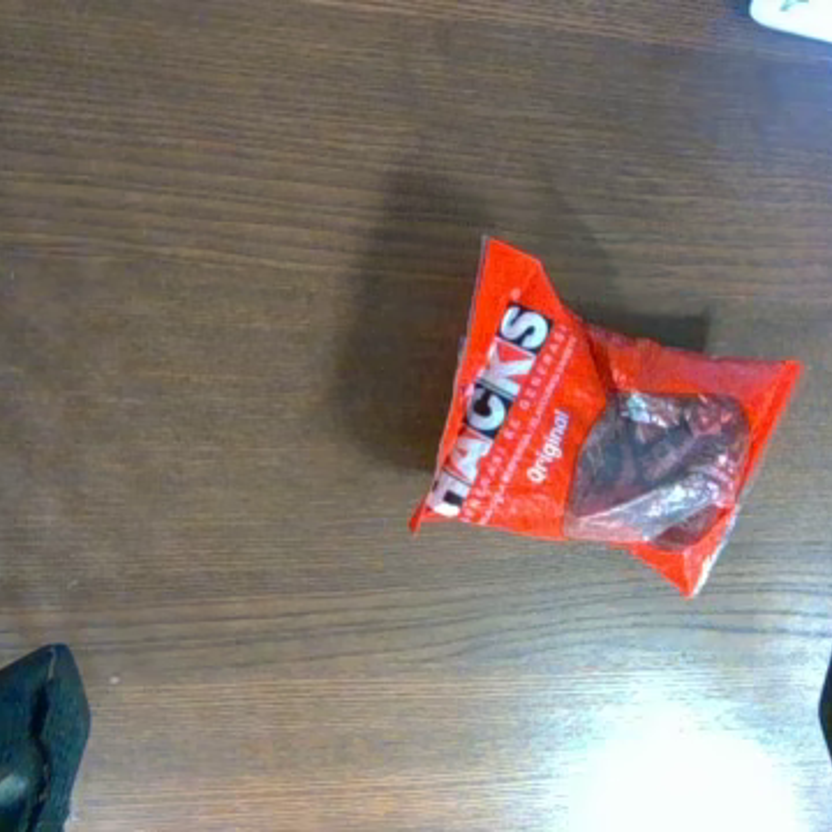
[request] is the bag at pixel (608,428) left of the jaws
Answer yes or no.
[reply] no
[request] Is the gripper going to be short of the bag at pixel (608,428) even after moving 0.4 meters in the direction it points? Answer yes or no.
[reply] no
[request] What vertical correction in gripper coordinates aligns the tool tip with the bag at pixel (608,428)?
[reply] down by 0.066 meters
